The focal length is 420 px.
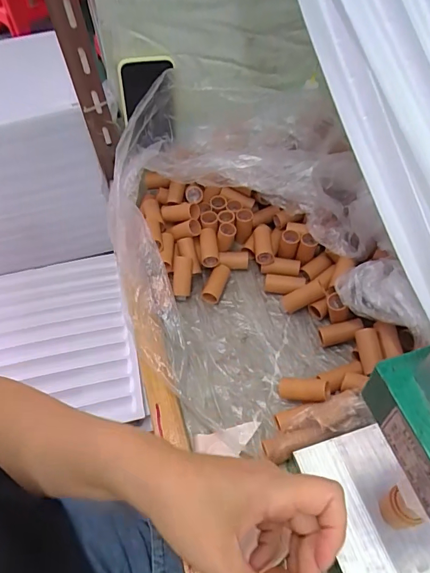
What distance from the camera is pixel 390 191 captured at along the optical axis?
0.359 m

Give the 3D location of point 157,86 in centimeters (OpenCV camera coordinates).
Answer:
(-5.9, -20.5, 43.4)

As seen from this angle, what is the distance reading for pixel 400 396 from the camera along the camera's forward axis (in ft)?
0.628

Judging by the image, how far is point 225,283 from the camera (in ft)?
1.664

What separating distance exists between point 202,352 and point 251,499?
223mm

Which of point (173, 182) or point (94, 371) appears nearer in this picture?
point (173, 182)

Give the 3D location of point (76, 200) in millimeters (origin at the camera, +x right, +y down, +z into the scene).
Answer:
(-248, -154, 761)

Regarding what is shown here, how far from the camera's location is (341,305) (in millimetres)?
432

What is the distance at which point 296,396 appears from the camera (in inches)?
16.13

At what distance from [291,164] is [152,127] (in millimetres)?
163

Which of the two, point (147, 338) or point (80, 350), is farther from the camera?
point (80, 350)

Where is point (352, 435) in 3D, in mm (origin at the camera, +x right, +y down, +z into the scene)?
(114, 124, 352)

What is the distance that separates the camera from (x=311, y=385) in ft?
1.324

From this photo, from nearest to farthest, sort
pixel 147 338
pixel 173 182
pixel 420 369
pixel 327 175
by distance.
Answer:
1. pixel 420 369
2. pixel 147 338
3. pixel 327 175
4. pixel 173 182

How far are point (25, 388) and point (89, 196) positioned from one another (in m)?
0.474

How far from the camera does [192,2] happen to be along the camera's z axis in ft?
1.749

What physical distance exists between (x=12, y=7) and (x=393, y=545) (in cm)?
281.1

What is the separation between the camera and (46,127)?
0.648 m

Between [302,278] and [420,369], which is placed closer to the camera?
[420,369]

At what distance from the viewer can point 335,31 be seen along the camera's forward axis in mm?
341

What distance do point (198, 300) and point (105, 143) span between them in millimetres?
252

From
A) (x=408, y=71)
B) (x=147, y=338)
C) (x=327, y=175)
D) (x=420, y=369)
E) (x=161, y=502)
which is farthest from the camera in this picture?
(x=327, y=175)

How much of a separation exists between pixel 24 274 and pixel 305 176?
555 millimetres
